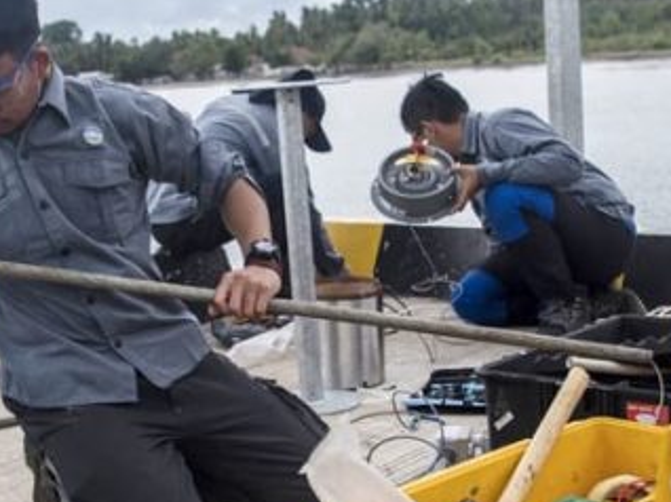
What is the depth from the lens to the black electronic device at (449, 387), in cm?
458.2
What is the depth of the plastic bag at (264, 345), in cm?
567.2
